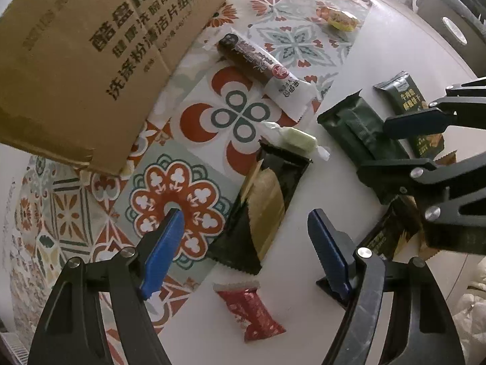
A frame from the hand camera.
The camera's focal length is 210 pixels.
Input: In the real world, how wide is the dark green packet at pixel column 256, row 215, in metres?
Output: 0.034 metres
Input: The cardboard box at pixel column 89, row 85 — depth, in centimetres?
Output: 8.6 centimetres
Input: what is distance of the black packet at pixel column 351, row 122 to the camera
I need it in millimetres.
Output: 139 millimetres
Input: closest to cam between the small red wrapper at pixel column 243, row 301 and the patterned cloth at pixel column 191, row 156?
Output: the small red wrapper
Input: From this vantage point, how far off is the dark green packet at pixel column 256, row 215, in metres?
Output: 0.130 metres
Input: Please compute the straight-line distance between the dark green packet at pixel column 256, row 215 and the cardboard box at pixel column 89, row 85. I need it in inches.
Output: 5.2 inches
